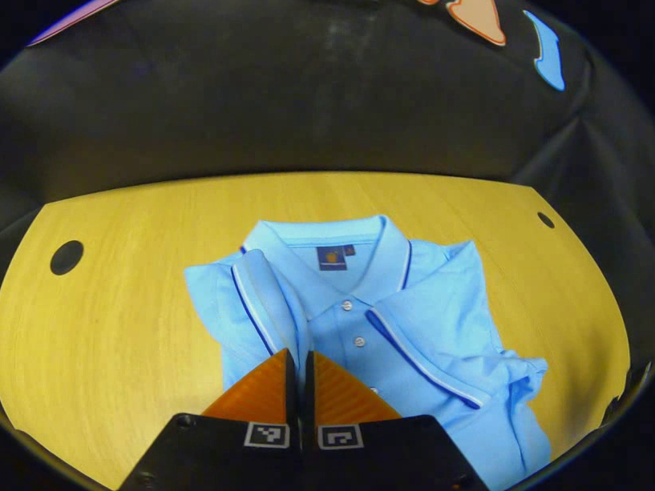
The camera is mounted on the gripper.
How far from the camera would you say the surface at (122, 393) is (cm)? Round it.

approximately 11 cm

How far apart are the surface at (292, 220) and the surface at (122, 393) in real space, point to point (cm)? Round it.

approximately 25 cm

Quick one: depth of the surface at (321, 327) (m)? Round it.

approximately 0.19 m

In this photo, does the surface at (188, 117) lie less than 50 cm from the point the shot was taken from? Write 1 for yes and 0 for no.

1

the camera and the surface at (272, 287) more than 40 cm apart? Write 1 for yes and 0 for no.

0

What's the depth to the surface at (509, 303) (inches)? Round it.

approximately 9 in

